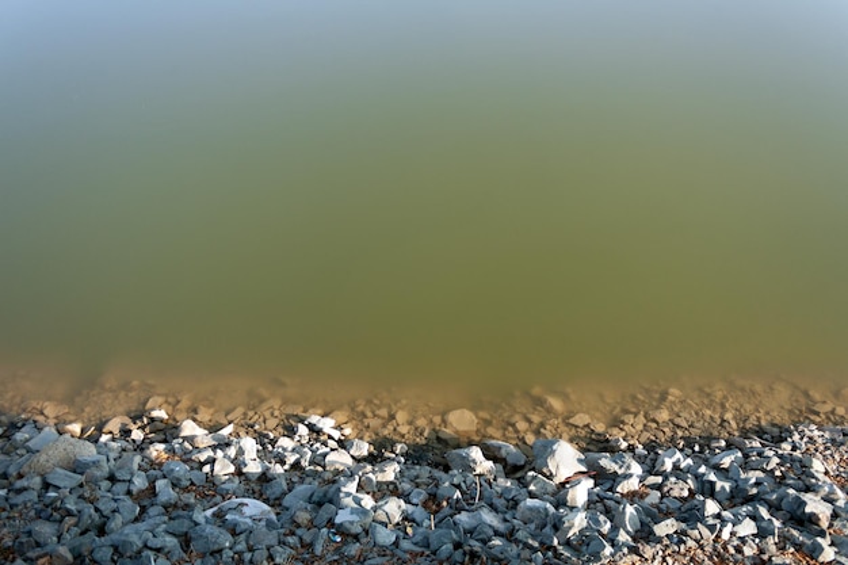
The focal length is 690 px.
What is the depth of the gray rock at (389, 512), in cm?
308.8
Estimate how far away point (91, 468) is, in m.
3.381
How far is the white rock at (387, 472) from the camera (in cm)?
351.4
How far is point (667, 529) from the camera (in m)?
2.910
